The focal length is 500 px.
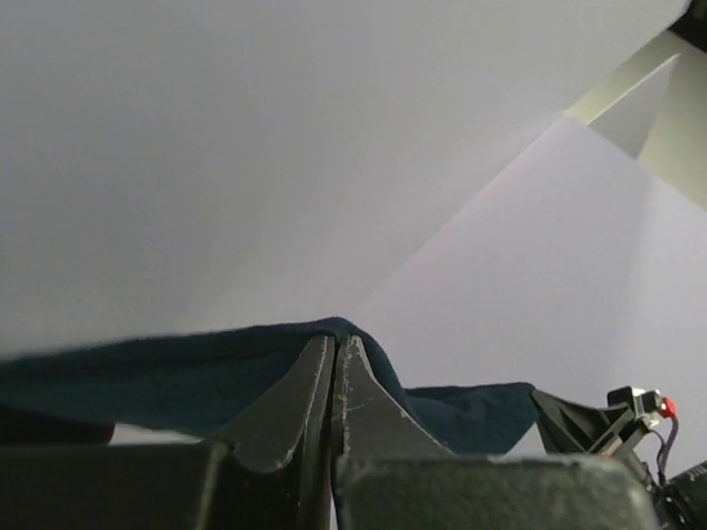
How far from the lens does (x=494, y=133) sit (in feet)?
2.55

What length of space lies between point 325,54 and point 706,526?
587mm

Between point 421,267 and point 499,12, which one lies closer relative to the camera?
point 499,12

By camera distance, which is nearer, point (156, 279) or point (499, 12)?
point (156, 279)

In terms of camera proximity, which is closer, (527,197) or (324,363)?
(324,363)

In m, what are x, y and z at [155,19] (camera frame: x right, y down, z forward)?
(-0.120, -0.149, 0.304)

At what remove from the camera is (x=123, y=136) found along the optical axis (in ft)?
1.15

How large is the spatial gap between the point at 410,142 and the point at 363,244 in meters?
0.19

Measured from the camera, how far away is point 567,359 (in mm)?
819

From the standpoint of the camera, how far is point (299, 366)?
4.41 inches

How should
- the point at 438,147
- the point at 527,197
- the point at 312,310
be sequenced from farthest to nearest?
the point at 527,197
the point at 312,310
the point at 438,147

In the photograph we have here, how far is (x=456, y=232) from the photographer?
93.6cm

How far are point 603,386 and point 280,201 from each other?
0.59 meters

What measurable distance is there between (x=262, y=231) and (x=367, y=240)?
0.24 m

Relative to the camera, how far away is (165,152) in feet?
1.26

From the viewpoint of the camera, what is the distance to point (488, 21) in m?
0.55

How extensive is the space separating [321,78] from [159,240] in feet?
0.67

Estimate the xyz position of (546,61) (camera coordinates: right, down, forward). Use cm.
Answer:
(28.1, -29.7, 71.8)

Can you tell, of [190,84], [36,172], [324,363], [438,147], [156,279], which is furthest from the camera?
[438,147]

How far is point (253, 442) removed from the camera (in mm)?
73

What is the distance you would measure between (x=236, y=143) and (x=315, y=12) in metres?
0.12

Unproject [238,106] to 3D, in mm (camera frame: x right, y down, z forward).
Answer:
(-91, -125, 396)

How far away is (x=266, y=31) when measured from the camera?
1.190 ft
